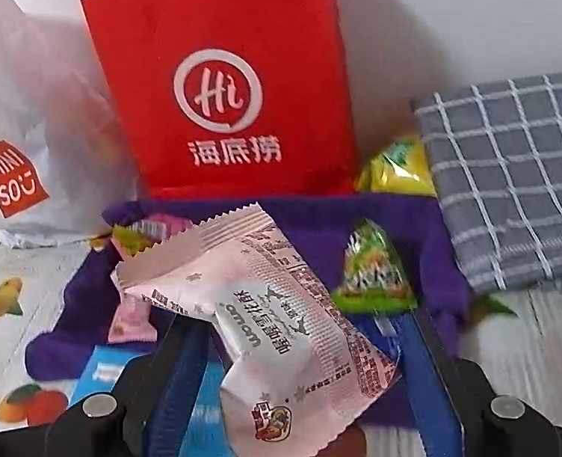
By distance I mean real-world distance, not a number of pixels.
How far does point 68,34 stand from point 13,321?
345 mm

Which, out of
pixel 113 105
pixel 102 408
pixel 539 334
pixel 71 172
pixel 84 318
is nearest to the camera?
pixel 102 408

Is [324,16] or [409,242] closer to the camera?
[324,16]

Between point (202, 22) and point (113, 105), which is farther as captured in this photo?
point (113, 105)

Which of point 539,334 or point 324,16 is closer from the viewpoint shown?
point 539,334

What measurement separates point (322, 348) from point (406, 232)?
333 millimetres

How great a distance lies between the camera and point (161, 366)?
92mm

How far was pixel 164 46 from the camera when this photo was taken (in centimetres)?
38.1

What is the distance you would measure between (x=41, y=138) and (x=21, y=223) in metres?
0.13

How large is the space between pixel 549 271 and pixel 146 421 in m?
0.35

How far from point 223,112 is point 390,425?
0.30 metres

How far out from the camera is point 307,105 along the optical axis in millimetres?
402

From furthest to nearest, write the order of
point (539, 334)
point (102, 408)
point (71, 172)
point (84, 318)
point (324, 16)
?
1. point (71, 172)
2. point (84, 318)
3. point (324, 16)
4. point (539, 334)
5. point (102, 408)

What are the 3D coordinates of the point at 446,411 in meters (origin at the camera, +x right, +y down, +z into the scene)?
(0.031, 0.036, 0.080)

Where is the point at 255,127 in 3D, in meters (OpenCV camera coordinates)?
(-0.024, -0.094, 0.422)

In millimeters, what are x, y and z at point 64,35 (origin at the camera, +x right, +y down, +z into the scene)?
(-273, -234, 491)

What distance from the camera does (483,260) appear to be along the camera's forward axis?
35.1 cm

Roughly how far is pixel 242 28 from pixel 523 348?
1.135 ft

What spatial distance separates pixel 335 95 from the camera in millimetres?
395

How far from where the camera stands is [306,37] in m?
0.36

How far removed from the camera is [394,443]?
11.07 inches

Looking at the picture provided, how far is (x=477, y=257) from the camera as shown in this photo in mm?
354

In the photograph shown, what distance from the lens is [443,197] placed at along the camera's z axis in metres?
0.40
